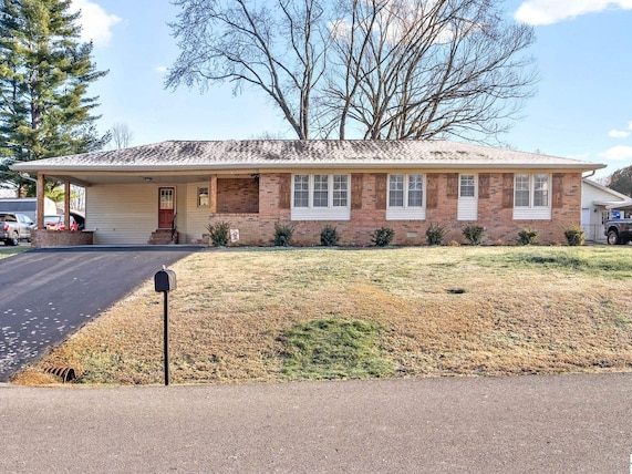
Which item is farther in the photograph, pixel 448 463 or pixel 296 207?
pixel 296 207

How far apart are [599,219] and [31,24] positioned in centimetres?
4099

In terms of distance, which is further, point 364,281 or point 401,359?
point 364,281

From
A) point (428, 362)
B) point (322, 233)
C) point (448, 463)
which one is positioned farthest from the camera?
point (322, 233)

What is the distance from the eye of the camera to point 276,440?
365cm

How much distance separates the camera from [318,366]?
5.66 m

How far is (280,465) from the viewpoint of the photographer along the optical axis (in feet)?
10.7

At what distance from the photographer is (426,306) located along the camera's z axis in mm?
7456

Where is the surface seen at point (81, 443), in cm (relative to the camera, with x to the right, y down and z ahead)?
(-180, 158, 361)

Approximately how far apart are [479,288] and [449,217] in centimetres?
967

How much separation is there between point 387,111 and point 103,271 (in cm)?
2501

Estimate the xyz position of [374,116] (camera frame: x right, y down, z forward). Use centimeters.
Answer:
(392, -805, 3220)

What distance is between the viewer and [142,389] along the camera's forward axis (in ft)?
16.4

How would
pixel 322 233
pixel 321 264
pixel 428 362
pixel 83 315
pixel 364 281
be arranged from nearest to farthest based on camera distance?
pixel 428 362
pixel 83 315
pixel 364 281
pixel 321 264
pixel 322 233

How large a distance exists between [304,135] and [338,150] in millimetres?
13214

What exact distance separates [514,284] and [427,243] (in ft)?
28.5

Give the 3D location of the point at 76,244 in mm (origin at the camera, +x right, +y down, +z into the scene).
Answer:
(-9834, 295, 19372)

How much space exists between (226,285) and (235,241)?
7.73m

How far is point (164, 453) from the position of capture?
3.44 m

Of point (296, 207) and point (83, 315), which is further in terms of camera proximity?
point (296, 207)

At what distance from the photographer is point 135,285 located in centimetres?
967

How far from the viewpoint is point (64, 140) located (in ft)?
110

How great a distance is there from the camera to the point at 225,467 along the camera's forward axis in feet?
10.6
